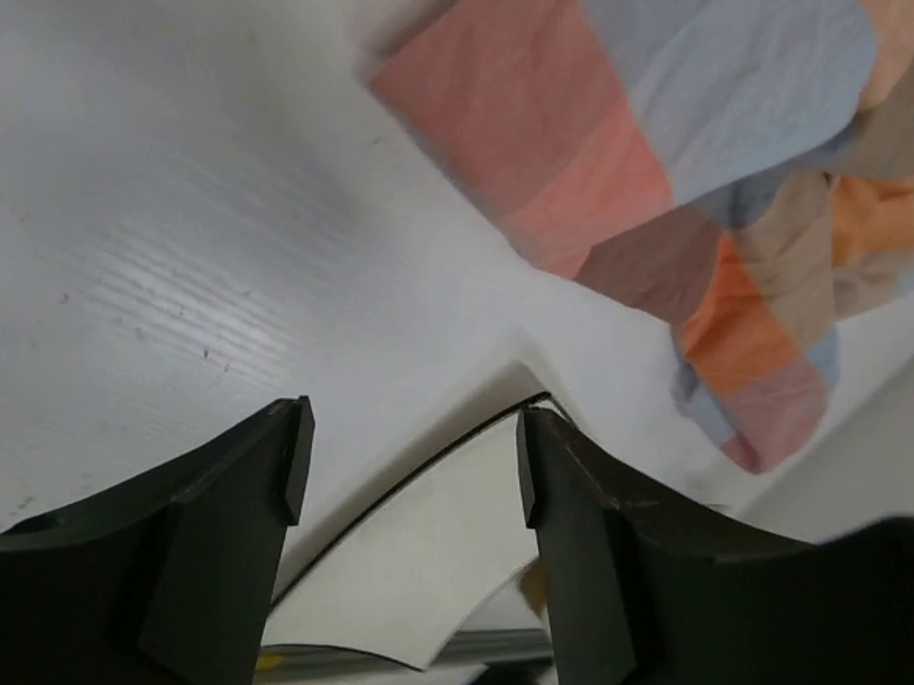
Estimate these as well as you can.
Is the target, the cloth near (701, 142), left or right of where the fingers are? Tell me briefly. My answer: right.
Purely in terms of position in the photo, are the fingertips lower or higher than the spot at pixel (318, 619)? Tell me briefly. The fingertips are higher in the photo.
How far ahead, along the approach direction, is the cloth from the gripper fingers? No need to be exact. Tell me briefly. The cloth: 12 cm.
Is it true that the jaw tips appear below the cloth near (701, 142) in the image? Yes.
